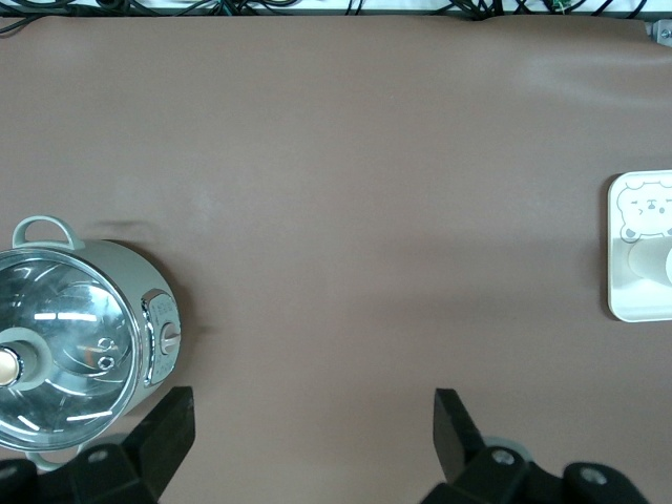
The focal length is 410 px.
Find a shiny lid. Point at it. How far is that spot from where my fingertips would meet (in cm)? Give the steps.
Where the fingertips would meet: pixel (313, 410), depth ~ 16.4 cm
Shiny lid: pixel (68, 333), depth ~ 52.6 cm
Forward = object depth - fingertip depth = 52.6 - 16.4 = 36.2 cm
Right of the fingertips ~ -34.2 cm
Down from the fingertips ~ 3.8 cm
Total distance = sqrt(forward**2 + right**2 + down**2) = sqrt(36.2**2 + (-34.2)**2 + 3.8**2) = 49.9 cm
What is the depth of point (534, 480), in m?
0.100
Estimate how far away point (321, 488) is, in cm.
62.1
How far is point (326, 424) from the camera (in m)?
0.614
